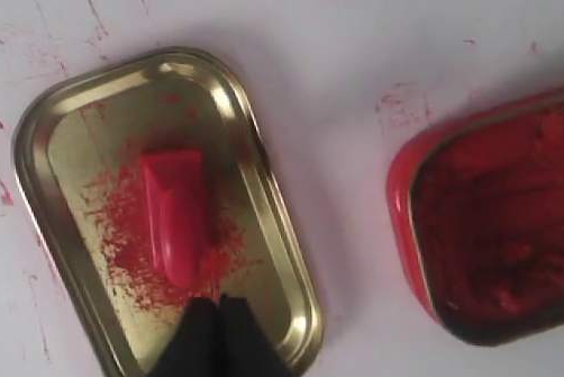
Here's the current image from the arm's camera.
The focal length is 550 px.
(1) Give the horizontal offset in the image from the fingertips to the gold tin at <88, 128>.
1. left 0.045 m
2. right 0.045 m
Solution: 1. left 0.045 m
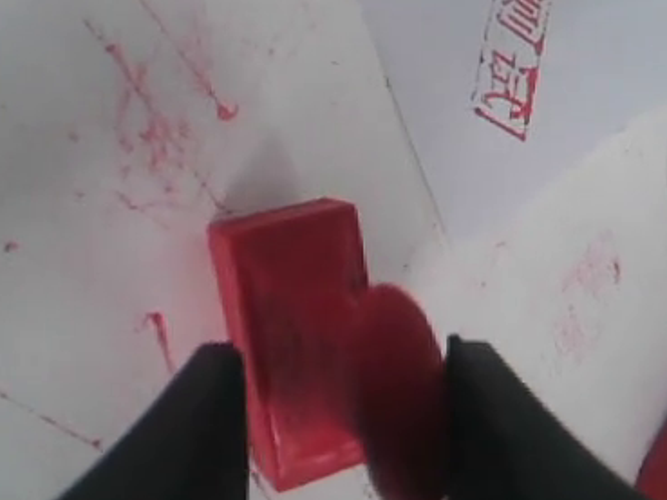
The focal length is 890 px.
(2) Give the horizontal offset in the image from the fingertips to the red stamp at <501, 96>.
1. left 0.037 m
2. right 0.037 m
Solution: 2. right 0.037 m
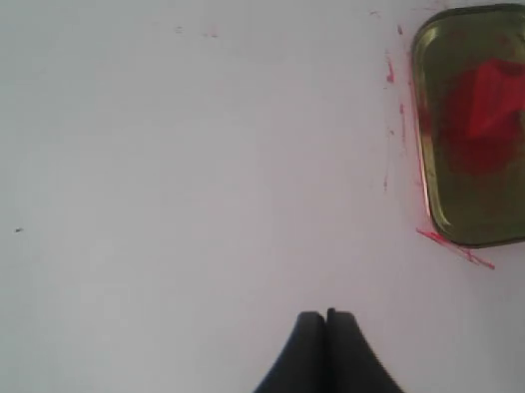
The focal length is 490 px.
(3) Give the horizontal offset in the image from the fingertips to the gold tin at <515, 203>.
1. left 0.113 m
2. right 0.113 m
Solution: 2. right 0.113 m
